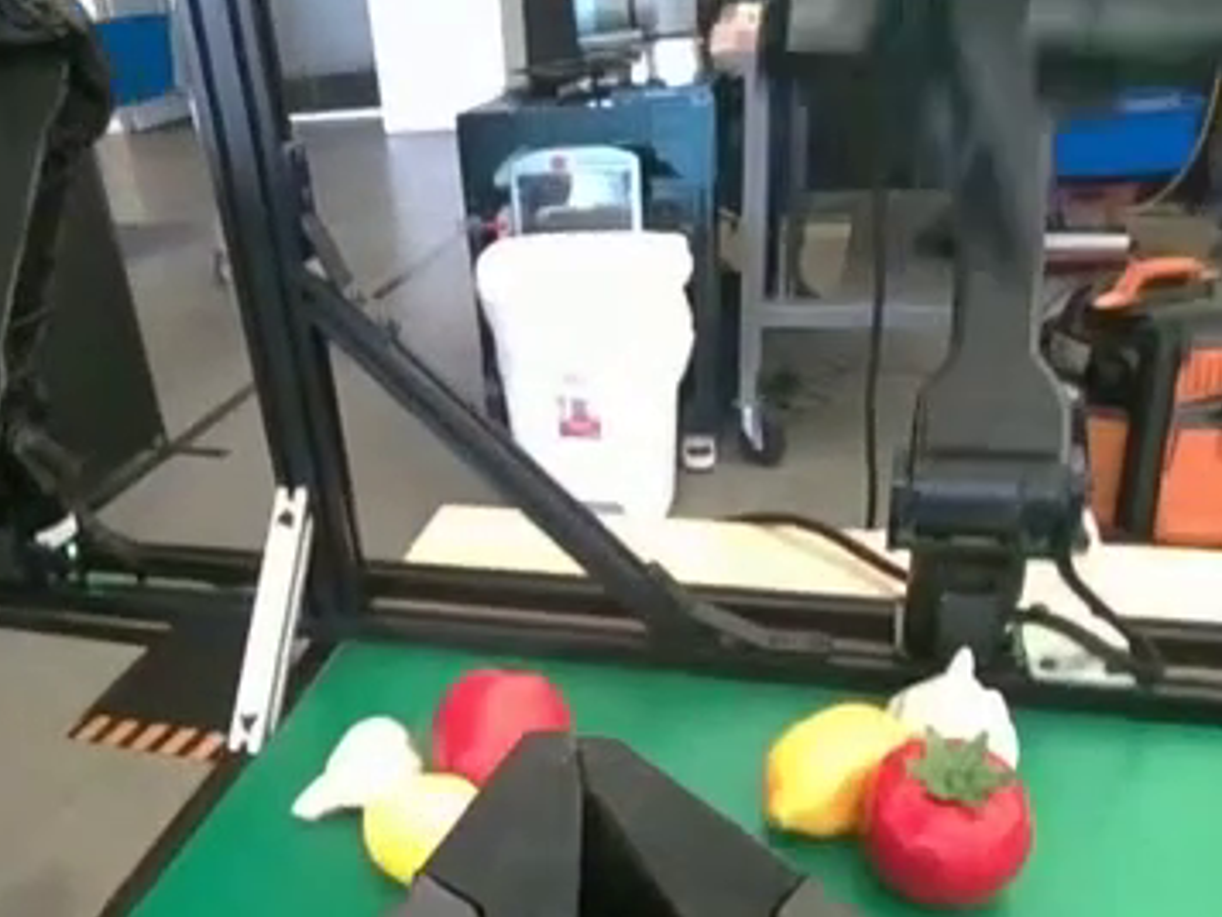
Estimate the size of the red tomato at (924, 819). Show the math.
Actual span ≈ 6.4 cm
Edges: (866, 819), (1031, 819)
Span in pixels = 1031 − 866 = 165 px
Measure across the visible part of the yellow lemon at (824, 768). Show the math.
Actual span ≈ 6.8 cm
Edges: (788, 830), (862, 706)
Span in pixels = √((862 − 788)² + (830 − 706)²) = 144 px
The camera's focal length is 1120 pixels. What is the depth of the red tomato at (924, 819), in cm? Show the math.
Distance from the camera = focal length × actual span ÷ span in pixels = 1120 × 6.4 ÷ 165 = 43.4 cm
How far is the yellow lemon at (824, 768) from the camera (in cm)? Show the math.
Distance from the camera = focal length × actual span ÷ span in pixels = 1120 × 6.8 ÷ 144 = 52.9 cm
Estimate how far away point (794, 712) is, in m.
0.595
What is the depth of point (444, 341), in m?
3.249
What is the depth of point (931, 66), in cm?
28.1
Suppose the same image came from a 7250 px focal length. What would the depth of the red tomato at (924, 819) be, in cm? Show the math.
Distance from the camera = focal length × actual span ÷ span in pixels = 7250 × 6.4 ÷ 165 = 281.2 cm
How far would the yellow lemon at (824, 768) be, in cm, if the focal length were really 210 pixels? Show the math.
Distance from the camera = focal length × actual span ÷ span in pixels = 210 × 6.8 ÷ 144 = 9.9 cm
